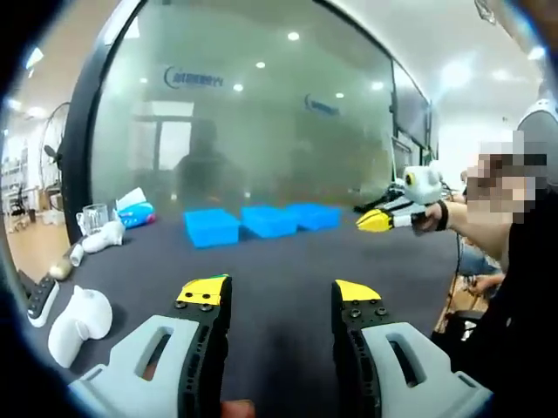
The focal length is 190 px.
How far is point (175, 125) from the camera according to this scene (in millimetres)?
547

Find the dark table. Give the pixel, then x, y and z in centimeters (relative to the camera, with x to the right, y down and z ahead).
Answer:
(279,261), at (-1.2, 12.6, 40.1)

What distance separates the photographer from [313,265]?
1.269 ft

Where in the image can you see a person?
[523,261]

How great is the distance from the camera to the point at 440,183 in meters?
0.257

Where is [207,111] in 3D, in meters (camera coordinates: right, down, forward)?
(-0.298, -0.357, 0.598)

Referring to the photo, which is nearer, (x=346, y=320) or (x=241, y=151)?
(x=346, y=320)

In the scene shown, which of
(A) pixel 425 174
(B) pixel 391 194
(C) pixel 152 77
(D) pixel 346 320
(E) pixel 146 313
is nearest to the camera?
(D) pixel 346 320

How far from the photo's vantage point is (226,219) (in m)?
0.451

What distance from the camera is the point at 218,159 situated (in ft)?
2.132

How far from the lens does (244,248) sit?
1.461 feet

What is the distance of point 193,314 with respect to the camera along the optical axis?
0.063m

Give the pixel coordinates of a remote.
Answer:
[39, 300]

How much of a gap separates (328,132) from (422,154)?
930mm

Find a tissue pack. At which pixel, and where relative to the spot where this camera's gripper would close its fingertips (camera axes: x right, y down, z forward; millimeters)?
[135, 209], offset (-463, -37, 313)

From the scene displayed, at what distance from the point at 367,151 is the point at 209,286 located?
1.208 meters

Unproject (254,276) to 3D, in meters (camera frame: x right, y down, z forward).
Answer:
(-0.059, 0.137, 0.333)

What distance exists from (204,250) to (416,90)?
1342 millimetres

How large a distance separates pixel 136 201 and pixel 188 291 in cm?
57.0

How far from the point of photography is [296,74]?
0.760 metres

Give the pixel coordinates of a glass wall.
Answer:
(261, 113)

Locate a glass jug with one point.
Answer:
(91, 218)

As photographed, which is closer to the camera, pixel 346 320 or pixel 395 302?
pixel 346 320
